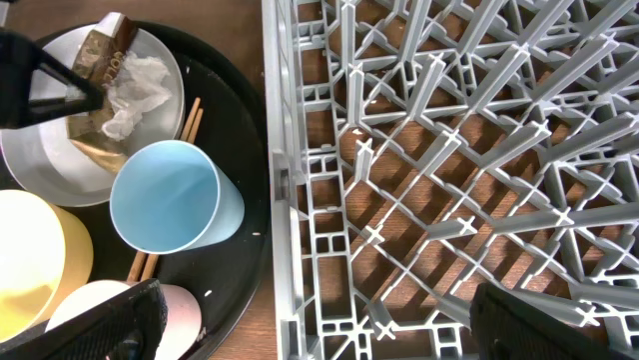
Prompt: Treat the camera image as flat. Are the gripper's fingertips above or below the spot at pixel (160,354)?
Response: The gripper's fingertips appear above the spot at pixel (160,354) in the camera image.

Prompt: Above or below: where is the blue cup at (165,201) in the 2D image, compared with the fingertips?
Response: In the 2D image, the blue cup at (165,201) is above the fingertips.

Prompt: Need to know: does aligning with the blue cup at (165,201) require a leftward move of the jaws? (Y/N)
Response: Y.

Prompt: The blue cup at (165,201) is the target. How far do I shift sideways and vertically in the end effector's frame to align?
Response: To line the gripper up with the blue cup at (165,201) in its own frame, it should move 125 mm to the left and 55 mm down.

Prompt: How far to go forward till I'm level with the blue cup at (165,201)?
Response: The forward offset of the blue cup at (165,201) from the gripper's fingertips along the approach axis is 160 mm.

